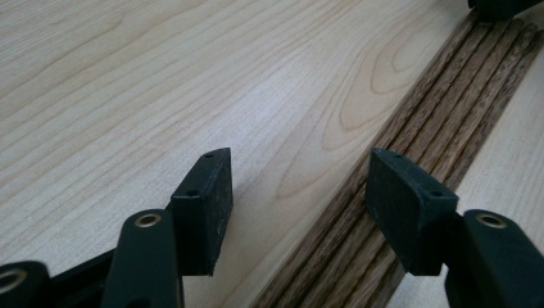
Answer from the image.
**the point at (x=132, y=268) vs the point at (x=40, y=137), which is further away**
That would be the point at (x=40, y=137).

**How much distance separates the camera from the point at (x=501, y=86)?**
Its depth is about 0.148 metres.

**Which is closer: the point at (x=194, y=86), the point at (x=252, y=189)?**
The point at (x=252, y=189) sits closer.

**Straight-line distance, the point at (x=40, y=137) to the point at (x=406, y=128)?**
It's about 0.162 metres.

